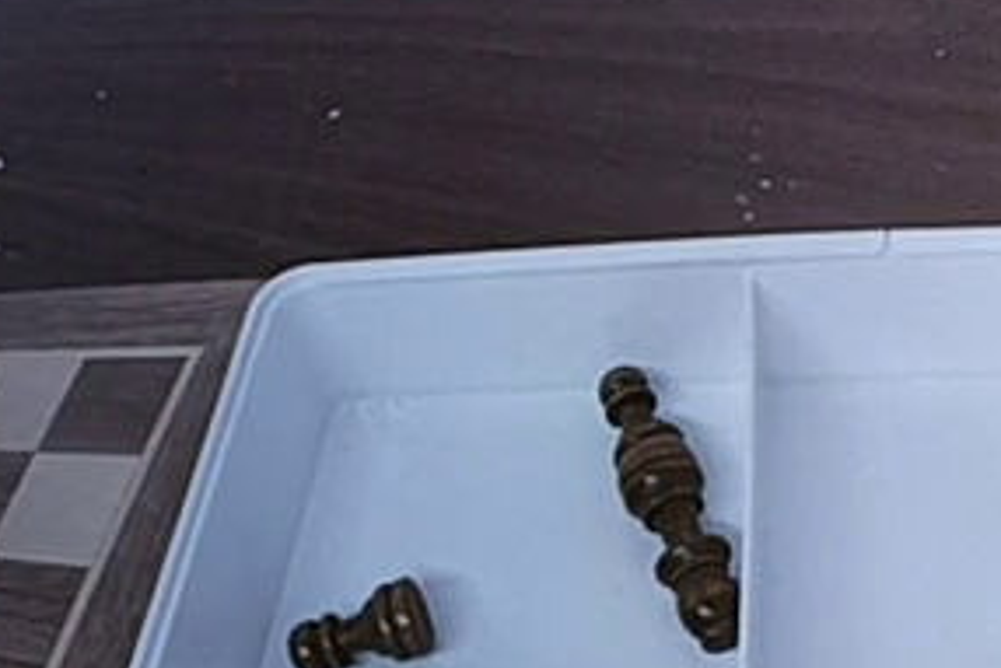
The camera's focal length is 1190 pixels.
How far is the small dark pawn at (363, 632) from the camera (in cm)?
24.1
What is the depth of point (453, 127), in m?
0.35
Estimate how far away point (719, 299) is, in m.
0.23
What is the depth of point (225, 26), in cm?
43.7
